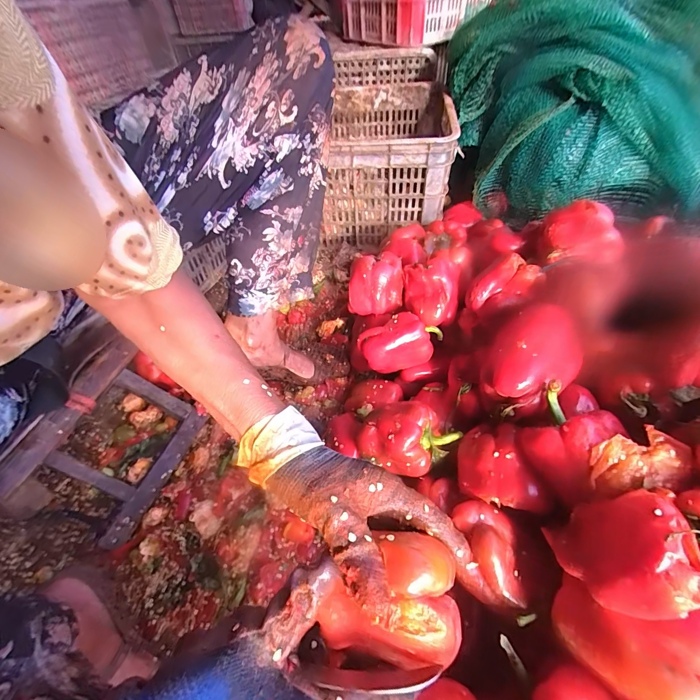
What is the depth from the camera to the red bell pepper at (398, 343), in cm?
52.8
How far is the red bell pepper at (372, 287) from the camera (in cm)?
57.7
